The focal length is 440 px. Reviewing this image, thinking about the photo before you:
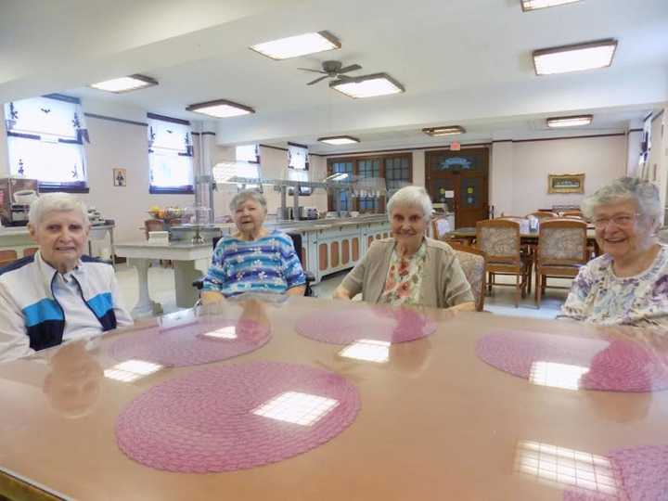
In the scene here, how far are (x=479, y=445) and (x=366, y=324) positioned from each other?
0.78m

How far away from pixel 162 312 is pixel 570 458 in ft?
14.2

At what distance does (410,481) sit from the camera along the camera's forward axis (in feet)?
2.06

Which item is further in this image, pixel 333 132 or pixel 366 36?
pixel 333 132

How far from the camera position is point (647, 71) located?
586 centimetres

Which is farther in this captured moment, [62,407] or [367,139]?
[367,139]

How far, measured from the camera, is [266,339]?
1325mm

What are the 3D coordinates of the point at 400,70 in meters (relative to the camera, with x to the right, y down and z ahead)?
(0.87, -2.35, 5.77)

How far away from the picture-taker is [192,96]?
6.87m

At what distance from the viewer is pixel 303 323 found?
1.50 meters

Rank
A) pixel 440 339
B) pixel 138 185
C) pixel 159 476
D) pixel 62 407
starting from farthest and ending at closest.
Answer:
pixel 138 185
pixel 440 339
pixel 62 407
pixel 159 476

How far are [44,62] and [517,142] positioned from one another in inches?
388

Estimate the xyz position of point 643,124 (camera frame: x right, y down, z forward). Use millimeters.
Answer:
(6357, -2583, 9094)

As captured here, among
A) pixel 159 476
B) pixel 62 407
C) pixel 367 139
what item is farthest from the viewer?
pixel 367 139

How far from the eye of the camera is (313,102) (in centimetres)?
748

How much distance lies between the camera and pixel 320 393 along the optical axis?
3.00ft

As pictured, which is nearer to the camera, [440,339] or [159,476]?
[159,476]

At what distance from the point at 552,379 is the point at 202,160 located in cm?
882

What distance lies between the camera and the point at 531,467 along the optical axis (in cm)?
66

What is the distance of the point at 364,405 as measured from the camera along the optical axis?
33.9 inches

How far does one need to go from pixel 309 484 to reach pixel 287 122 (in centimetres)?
813

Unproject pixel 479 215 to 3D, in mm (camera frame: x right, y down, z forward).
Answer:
(3780, -906, 11523)

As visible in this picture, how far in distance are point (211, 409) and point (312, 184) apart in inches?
193
